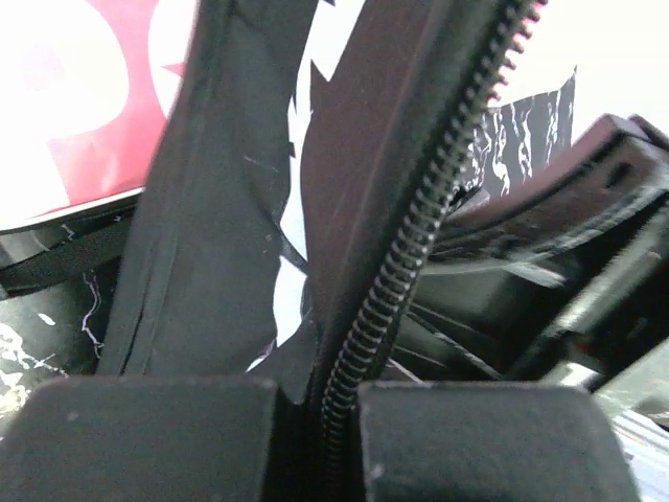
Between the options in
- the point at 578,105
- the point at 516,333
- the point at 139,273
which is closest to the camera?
the point at 516,333

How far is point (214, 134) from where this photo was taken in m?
0.238

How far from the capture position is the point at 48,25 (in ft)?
0.607

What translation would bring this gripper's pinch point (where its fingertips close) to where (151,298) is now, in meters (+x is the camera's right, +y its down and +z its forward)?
(-0.104, 0.006, 0.084)

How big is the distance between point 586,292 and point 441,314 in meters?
0.046

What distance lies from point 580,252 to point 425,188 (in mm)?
71

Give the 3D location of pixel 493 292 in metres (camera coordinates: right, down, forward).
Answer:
(0.051, 0.012, 0.131)

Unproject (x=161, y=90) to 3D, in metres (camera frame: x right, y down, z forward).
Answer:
(-0.095, -0.089, 0.220)

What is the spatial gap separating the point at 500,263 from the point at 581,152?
1.66 inches

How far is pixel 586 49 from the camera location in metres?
0.538

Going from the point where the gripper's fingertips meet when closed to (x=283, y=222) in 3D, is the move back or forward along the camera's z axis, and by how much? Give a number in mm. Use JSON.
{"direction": "forward", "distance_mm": 134}

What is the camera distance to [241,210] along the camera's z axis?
0.261m

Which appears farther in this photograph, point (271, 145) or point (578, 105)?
point (578, 105)

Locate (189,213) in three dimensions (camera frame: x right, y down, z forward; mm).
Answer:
(-85, -24, 237)

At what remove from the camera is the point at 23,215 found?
0.665ft

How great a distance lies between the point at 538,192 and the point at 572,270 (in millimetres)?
27

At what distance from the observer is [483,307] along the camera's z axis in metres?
0.135

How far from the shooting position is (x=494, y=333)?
0.138m

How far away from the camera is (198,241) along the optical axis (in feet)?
0.797

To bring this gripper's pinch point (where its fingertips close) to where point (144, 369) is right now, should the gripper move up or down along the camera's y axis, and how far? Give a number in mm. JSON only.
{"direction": "down", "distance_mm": 49}

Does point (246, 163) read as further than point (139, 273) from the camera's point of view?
Yes

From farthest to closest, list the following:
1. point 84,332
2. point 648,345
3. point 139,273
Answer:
point 84,332 → point 139,273 → point 648,345

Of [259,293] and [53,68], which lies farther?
[259,293]

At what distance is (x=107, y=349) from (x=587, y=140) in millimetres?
271

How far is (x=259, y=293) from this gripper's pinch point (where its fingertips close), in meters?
0.138

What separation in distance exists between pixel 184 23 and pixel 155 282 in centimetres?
14.3

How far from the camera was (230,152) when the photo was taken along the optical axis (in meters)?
0.249
